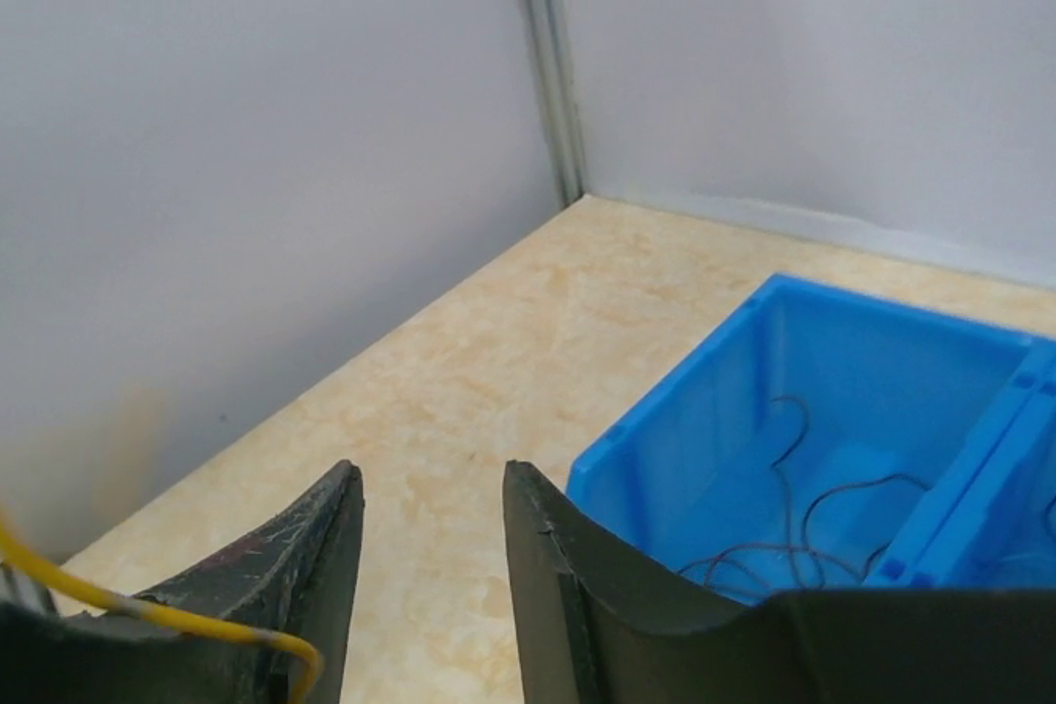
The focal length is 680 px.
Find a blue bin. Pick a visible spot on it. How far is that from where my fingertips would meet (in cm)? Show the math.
Where the fingertips would meet: pixel (435, 473), depth ≈ 14.9 cm
Blue bin: pixel (828, 418), depth ≈ 46.0 cm
Forward = object depth - fingertip depth = 46.0 - 14.9 = 31.1 cm
Right of the fingertips ≈ 26.0 cm
Down from the fingertips ≈ 0.6 cm
Total distance = sqrt(forward^2 + right^2 + down^2) = sqrt(31.1^2 + 26.0^2 + 0.6^2) = 40.5 cm
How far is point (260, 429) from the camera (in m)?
0.651
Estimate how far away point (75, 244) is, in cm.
54.9
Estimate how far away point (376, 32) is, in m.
0.648
